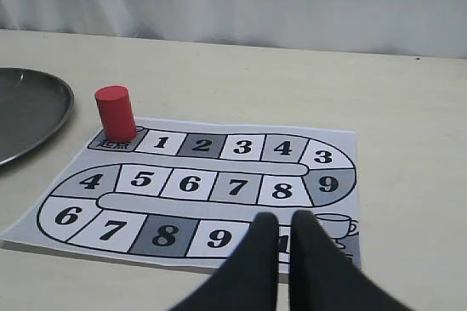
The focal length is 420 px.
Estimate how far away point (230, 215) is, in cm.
38.0
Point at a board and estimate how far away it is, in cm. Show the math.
Location: (168, 197)
Edges: (51, 186), (357, 203)
Apparent size = √((357 − 51)² + (203 − 186)²) = 306 px
Physical size ≈ 29.5 cm
Distance from the camera = focal length × physical size / apparent size = 420 × 29.5 / 306 = 40.5 cm
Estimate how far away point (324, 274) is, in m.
0.081
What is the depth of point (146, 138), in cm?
47.8
